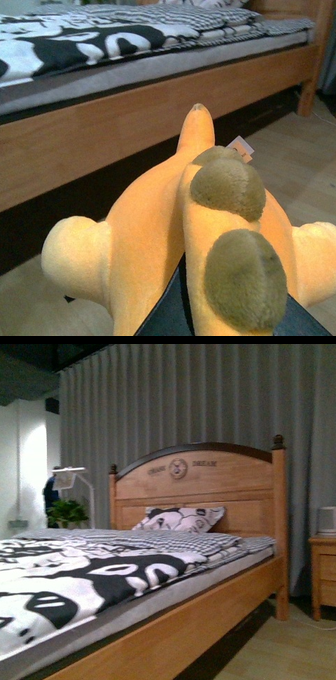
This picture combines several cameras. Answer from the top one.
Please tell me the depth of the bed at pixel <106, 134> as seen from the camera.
661mm or so.

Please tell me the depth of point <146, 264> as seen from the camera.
116mm or so.

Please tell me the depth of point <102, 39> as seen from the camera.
622mm or so.

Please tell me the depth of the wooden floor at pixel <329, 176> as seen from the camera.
1117mm or so.

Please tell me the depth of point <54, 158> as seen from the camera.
596mm or so.

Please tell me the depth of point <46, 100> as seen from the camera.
552mm or so.

